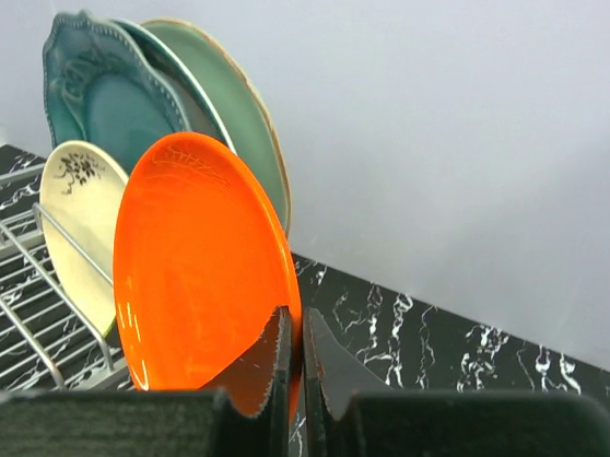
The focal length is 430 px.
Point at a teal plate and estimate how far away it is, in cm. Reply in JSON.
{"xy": [106, 100], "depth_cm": 28.1}
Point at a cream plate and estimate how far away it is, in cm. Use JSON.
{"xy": [82, 187], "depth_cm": 31.6}
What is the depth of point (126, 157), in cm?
29.7
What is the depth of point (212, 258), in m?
0.18
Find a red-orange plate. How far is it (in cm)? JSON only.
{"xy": [203, 269], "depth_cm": 18.9}
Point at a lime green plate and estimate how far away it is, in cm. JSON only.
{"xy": [237, 102], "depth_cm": 24.5}
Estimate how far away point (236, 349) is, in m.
0.18
